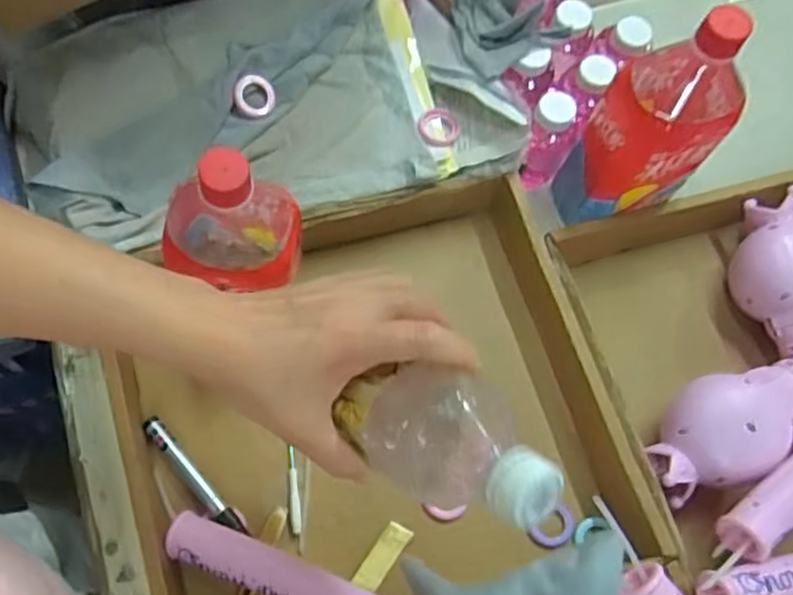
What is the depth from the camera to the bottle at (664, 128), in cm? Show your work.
Edges: (751, 15), (562, 223)
Actual size across the line of sight ≈ 22.1 cm
Apparent size = √((751 - 562)² + (223 - 15)²) = 281 px
Focal length ≈ 700 px
Distance = focal length × actual size / apparent size = 700 × 22.1 / 281 = 55.1 cm
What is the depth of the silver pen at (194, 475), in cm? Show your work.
Edges: (147, 419), (243, 533)
Actual size across the line of sight ≈ 12.0 cm
Apparent size = √((243 - 147)² + (533 - 419)²) = 149 px
Distance = focal length × actual size / apparent size = 700 × 12.0 / 149 = 56.4 cm
